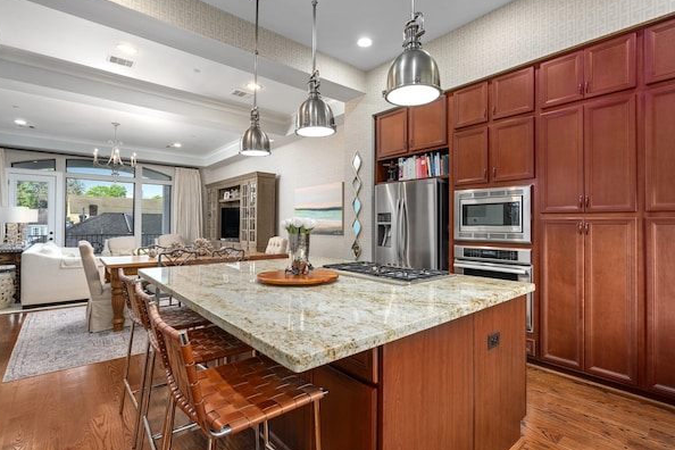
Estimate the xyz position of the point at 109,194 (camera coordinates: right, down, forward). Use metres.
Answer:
(-5.38, -0.71, 8.32)

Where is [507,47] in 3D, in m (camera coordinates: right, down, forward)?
(1.44, -1.50, 2.86)

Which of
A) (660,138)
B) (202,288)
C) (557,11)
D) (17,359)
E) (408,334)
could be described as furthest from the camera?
(17,359)

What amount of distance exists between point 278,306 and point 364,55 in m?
3.25

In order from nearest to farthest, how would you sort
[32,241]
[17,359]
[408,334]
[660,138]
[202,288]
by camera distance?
[408,334] → [202,288] → [660,138] → [17,359] → [32,241]

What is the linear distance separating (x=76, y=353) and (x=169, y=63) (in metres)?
3.11

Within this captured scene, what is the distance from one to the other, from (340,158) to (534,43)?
9.91 feet

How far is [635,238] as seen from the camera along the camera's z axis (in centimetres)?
221

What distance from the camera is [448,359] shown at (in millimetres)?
1317

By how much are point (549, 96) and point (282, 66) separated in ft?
7.83

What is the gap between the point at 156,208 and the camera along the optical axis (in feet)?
29.3

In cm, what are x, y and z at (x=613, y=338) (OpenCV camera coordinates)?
(191, 78, 231)

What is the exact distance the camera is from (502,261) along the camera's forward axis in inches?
113

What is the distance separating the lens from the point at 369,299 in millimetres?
1456

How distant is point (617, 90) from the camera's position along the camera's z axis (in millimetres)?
2284

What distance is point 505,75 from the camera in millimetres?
2903

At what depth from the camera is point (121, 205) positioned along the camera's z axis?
848cm

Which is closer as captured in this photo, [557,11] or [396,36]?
[557,11]

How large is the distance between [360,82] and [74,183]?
23.7 feet

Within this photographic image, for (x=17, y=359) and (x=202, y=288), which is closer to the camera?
(x=202, y=288)

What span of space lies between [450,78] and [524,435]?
2.91m

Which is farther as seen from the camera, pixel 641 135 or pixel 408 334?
pixel 641 135

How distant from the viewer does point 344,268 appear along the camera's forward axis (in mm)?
2252
